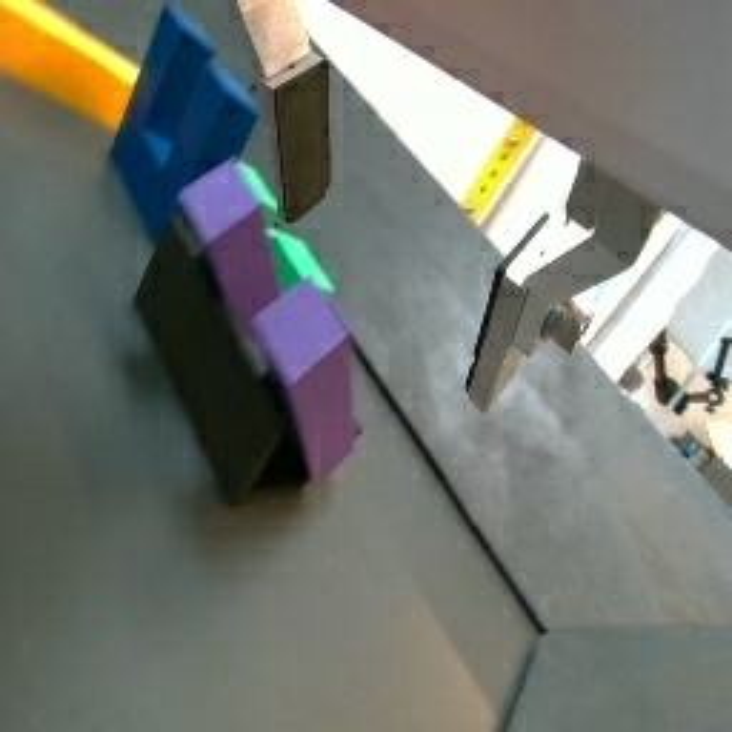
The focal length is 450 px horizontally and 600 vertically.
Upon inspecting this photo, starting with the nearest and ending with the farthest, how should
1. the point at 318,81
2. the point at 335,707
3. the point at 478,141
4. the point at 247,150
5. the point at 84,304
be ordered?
1. the point at 318,81
2. the point at 335,707
3. the point at 84,304
4. the point at 247,150
5. the point at 478,141

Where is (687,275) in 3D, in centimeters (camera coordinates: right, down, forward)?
(36.5, -7.7, 49.0)

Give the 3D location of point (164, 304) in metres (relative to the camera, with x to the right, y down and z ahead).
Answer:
(-0.107, -0.027, 0.249)

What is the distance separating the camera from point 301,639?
20.1cm

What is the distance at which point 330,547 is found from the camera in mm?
252

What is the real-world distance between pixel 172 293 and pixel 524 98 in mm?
217

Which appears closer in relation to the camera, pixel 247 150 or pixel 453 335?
pixel 453 335

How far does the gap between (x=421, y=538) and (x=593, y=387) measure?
24.0 centimetres

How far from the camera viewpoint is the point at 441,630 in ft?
0.90

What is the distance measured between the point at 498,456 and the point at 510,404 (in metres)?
0.04

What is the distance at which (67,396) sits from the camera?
194mm

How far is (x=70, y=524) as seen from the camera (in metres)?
0.16

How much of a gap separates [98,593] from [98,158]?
280 mm

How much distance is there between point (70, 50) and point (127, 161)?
7.5 cm

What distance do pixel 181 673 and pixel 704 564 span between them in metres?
0.43

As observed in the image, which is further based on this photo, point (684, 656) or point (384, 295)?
point (384, 295)

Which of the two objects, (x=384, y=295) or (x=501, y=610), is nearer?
(x=501, y=610)

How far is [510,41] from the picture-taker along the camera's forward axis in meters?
0.07

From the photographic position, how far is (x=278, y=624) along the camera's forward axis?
7.76 inches

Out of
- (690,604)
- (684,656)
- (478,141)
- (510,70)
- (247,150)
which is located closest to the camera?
(510,70)

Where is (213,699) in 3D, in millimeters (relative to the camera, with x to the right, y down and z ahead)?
(-52, 89, 159)

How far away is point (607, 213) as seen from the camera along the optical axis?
86 mm

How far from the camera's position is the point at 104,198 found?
1.022 feet
